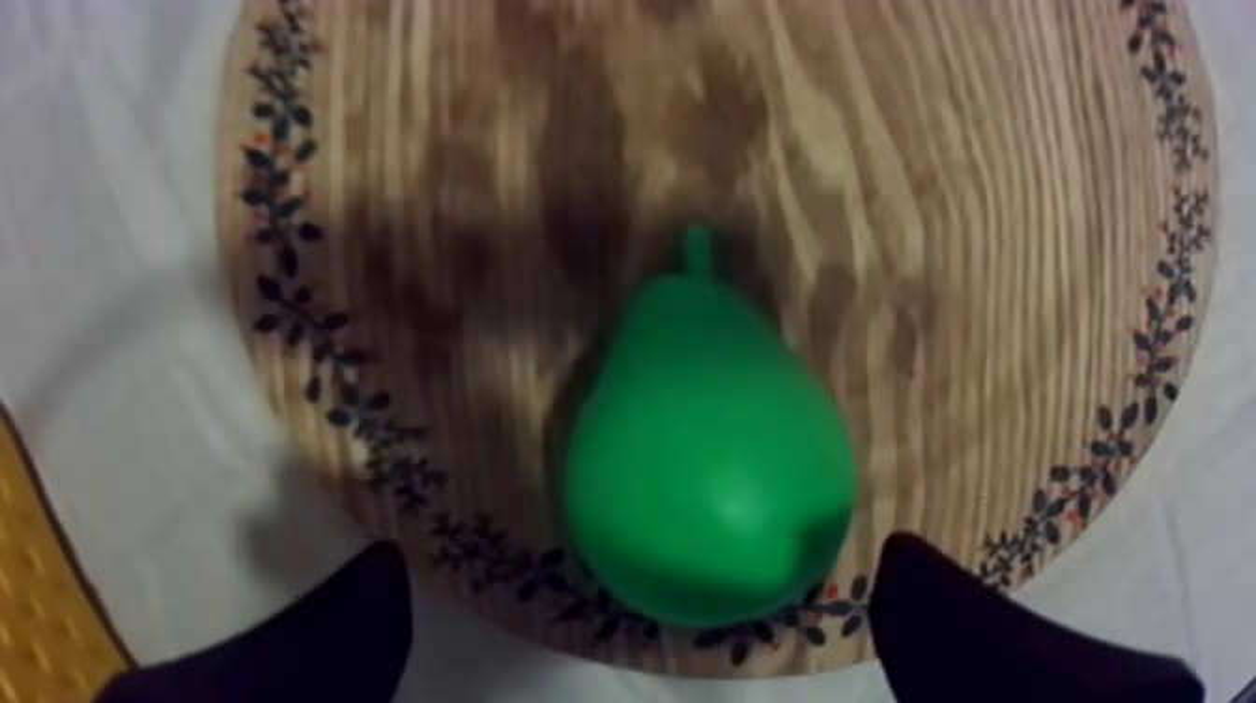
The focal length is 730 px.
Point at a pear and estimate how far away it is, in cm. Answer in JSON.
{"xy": [709, 477], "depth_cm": 15.5}
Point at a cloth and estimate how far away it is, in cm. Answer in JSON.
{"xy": [206, 533], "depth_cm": 21.8}
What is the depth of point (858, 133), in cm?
19.3
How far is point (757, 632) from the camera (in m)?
0.21
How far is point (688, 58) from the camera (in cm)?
19.3
